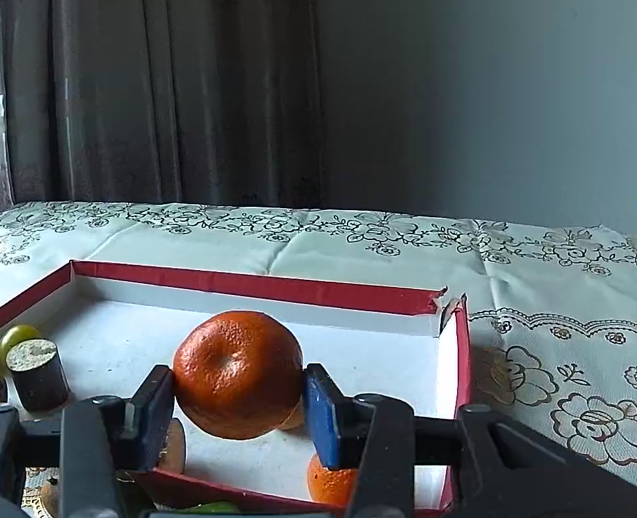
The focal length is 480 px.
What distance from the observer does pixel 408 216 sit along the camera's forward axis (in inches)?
23.35

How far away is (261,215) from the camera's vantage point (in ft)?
1.97

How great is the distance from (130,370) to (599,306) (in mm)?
386

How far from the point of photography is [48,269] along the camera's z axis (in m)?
0.45

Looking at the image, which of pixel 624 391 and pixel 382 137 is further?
pixel 382 137

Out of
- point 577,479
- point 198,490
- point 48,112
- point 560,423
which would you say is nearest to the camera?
point 577,479

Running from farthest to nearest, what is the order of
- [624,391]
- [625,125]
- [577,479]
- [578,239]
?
1. [625,125]
2. [578,239]
3. [624,391]
4. [577,479]

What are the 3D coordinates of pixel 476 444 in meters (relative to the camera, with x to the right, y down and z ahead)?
(0.029, 0.032, 0.078)

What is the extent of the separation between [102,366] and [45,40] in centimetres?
65.4

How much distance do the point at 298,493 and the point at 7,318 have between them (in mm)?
247

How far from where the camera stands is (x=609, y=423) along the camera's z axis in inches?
9.80

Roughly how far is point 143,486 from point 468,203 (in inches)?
41.66

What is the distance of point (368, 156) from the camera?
1246mm

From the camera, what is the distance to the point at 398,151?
1.19 m

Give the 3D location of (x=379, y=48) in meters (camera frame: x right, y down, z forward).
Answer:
(0.167, -0.518, 1.134)

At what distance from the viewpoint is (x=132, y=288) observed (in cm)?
37.6

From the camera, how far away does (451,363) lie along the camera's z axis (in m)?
0.29

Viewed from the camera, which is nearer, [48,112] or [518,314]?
[518,314]

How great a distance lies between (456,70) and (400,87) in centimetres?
15.4

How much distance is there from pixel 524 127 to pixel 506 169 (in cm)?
10.7

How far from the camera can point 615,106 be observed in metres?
0.83

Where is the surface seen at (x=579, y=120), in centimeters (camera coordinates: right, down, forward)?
(56.2, -28.4, 89.7)

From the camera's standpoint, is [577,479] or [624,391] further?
[624,391]
